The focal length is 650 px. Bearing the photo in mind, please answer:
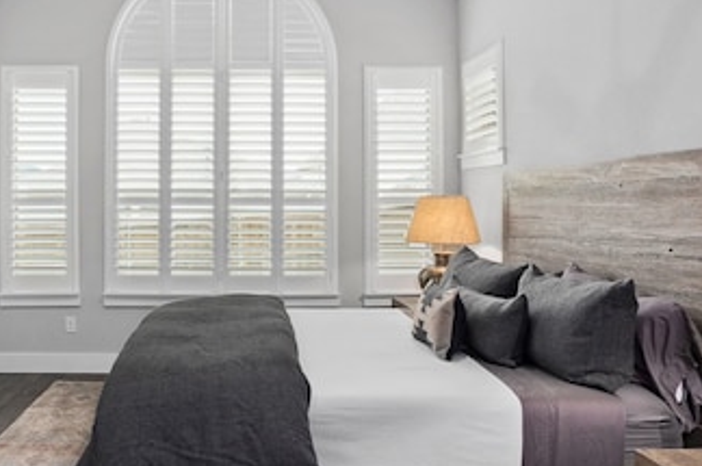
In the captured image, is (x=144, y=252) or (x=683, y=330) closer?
(x=683, y=330)

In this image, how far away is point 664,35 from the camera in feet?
8.59

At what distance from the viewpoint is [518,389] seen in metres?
2.21

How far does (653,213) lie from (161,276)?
3139 millimetres

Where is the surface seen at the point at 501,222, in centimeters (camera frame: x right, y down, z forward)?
(86, -7, 400)

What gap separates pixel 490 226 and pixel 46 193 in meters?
3.02

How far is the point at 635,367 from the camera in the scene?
2370 millimetres

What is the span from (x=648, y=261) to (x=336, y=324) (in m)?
1.37

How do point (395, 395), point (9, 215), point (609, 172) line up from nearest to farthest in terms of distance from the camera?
point (395, 395)
point (609, 172)
point (9, 215)

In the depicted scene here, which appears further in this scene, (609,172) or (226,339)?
(609,172)

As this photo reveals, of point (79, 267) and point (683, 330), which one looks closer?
point (683, 330)

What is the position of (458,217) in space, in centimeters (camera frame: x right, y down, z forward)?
(62, -10, 405)

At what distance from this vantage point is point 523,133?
12.4 ft

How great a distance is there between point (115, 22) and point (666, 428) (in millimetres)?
3983

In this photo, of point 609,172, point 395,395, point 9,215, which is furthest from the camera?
point 9,215

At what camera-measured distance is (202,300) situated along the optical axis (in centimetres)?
329

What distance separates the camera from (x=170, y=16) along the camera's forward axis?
175 inches

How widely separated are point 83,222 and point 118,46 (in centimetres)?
127

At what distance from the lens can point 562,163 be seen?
11.2 feet

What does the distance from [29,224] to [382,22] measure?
2.90 meters

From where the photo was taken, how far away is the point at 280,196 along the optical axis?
4607mm

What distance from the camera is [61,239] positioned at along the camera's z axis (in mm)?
4356

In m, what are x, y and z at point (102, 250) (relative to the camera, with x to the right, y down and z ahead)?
(-1.77, 0.12, 4.42)
